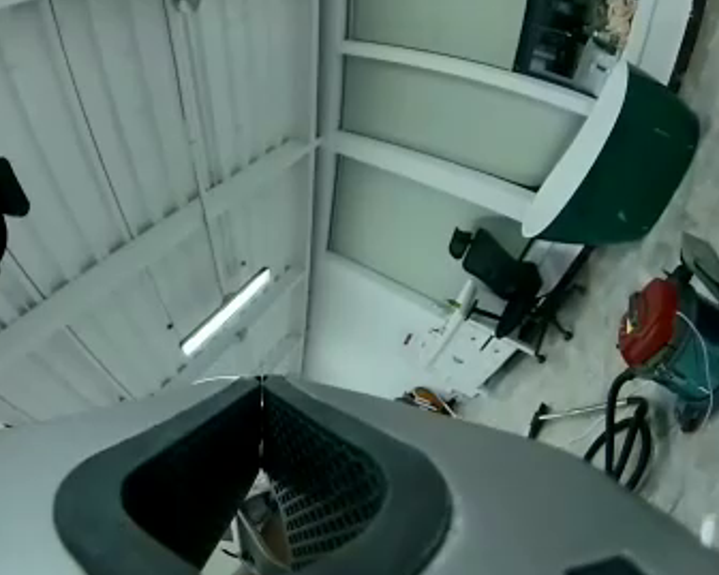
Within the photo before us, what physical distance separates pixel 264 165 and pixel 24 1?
85.97 inches

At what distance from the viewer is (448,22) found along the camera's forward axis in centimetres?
205.8

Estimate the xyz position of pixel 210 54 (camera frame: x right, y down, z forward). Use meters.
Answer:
(-0.915, -1.551, 1.626)

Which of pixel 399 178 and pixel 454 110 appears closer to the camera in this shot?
pixel 454 110

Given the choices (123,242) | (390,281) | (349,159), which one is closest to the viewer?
(123,242)

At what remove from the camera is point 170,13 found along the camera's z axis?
1.034 metres

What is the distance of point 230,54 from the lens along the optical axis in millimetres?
1768

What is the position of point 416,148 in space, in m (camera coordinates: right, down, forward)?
(0.583, -1.276, 2.947)

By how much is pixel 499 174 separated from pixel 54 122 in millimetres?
3294

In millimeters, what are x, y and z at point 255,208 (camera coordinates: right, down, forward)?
(-993, -763, 2968)

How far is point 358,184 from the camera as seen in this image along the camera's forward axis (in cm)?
347.9

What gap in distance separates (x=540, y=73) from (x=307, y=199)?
257.3 centimetres

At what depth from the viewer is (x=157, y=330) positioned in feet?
8.233

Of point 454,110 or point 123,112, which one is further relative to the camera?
point 454,110

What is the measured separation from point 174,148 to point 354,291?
3091mm

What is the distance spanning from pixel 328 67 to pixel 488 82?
1416 millimetres

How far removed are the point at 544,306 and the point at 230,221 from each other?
294.9cm

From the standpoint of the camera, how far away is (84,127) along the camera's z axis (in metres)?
1.148

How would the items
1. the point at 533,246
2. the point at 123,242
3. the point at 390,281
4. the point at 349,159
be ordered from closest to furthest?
the point at 123,242 → the point at 533,246 → the point at 349,159 → the point at 390,281

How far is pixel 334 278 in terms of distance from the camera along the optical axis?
4.509 meters

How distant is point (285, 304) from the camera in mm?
4749

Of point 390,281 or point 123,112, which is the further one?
point 390,281

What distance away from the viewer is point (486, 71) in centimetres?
213.9
